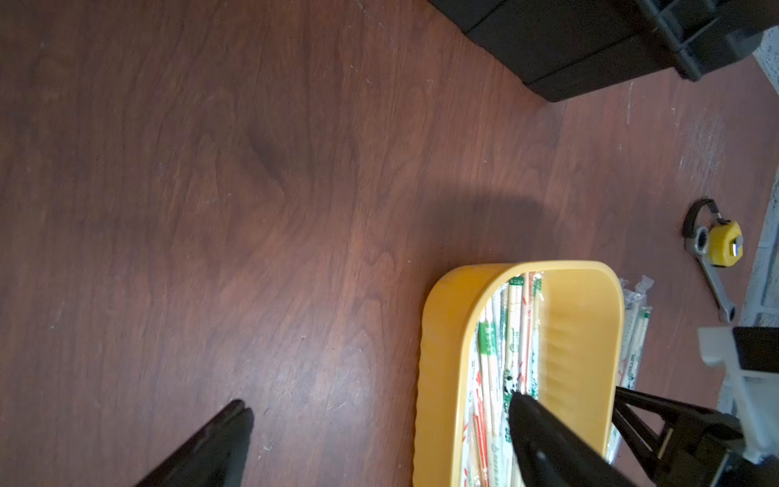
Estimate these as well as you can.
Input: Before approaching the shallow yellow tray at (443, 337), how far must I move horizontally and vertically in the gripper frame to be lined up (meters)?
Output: Right 0.039 m, down 0.043 m.
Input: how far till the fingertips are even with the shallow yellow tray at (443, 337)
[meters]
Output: 0.073 m.
